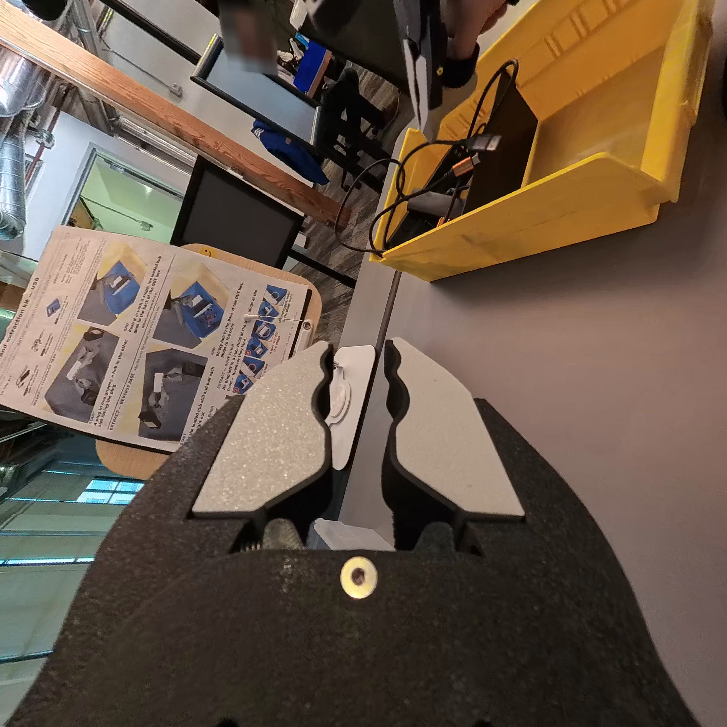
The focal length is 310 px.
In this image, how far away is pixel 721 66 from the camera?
23.6cm

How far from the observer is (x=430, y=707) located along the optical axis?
3.8 centimetres

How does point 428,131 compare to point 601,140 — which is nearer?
point 601,140

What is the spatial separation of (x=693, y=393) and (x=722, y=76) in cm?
25.1

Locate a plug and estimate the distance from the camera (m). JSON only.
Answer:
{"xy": [487, 142], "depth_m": 0.306}

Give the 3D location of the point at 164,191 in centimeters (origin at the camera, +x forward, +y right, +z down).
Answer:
(355.7, -232.0, -200.7)

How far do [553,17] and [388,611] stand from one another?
0.466 meters

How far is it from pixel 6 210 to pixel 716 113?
397.7 centimetres

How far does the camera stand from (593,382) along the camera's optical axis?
0.804 feet

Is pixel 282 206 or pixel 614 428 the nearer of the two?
pixel 614 428

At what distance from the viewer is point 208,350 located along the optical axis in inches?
17.39

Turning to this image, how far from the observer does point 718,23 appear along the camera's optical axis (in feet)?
0.808

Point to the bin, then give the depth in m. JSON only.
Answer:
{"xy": [551, 220], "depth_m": 0.260}

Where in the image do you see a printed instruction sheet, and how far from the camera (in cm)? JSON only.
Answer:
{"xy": [138, 334], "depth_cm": 42.8}

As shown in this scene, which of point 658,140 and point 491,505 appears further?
point 658,140

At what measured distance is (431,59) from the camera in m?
0.269

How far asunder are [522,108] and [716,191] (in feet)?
0.739

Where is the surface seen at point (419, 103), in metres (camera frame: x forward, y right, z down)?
(0.330, 0.060, -0.282)

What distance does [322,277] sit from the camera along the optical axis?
3338 millimetres

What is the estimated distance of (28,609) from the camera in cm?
316.1
